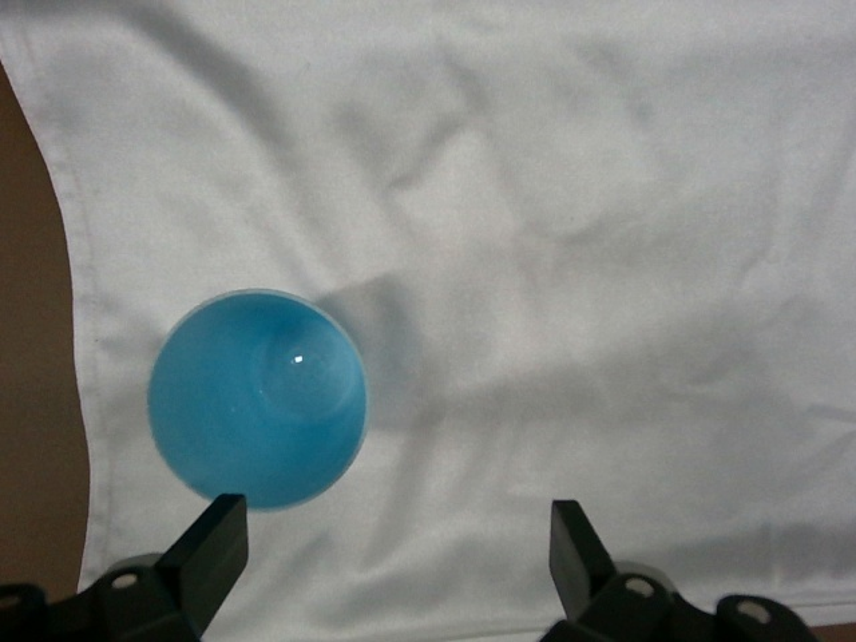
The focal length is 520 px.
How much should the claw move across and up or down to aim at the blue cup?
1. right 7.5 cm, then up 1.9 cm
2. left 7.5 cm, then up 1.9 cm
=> 2
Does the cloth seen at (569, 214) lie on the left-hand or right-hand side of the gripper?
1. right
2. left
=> 1
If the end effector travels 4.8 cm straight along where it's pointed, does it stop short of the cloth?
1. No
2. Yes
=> 2
